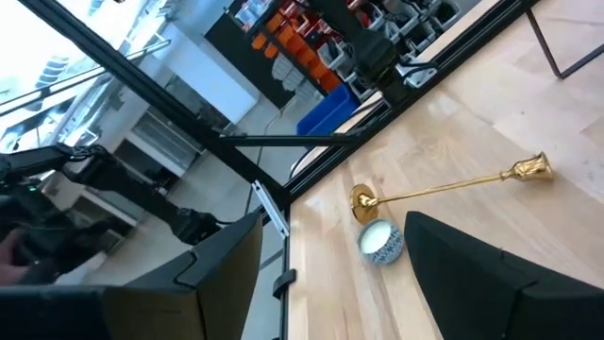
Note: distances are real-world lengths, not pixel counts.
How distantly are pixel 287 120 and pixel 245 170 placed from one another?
345.4 centimetres

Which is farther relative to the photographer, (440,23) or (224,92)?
(224,92)

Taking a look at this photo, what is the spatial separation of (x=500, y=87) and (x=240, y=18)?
2.47 metres

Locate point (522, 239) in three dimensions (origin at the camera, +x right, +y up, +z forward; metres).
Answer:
(0.225, -0.069, 0.311)

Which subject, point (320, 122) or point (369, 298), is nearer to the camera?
point (369, 298)

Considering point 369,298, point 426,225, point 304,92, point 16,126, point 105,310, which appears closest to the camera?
point 105,310

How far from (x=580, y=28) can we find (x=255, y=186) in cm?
63.1

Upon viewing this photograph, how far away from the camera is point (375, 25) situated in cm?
202.2

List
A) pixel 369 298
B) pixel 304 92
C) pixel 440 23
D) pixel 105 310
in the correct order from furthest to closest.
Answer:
1. pixel 304 92
2. pixel 440 23
3. pixel 369 298
4. pixel 105 310

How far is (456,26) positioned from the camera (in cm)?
69.3

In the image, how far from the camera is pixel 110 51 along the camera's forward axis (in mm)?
577

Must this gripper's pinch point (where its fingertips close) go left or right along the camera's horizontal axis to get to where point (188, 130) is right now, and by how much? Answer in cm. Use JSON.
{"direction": "left", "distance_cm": 25.5}

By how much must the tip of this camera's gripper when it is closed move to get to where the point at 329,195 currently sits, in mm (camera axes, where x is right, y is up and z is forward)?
(46, -30, 545)

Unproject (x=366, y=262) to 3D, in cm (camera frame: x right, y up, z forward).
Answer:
(9.4, -13.3, 45.0)

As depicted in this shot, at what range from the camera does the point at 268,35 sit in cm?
243.2

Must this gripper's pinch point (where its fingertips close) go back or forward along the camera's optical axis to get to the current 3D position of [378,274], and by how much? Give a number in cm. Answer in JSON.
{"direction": "forward", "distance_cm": 30.9}

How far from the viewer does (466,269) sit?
0.07 meters

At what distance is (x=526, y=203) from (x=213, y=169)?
5059mm

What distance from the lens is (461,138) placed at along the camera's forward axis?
0.47 meters

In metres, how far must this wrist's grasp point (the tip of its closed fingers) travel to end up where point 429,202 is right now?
0.37

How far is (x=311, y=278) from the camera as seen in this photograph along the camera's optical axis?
1.705 ft

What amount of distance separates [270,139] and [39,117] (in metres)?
4.77

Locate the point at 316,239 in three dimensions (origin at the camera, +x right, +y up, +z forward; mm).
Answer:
(25, -128, 583)

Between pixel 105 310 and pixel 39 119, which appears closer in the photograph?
pixel 105 310

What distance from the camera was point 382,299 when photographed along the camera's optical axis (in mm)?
388

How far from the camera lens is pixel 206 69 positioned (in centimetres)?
489.5

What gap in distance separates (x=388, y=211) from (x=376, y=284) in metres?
0.12
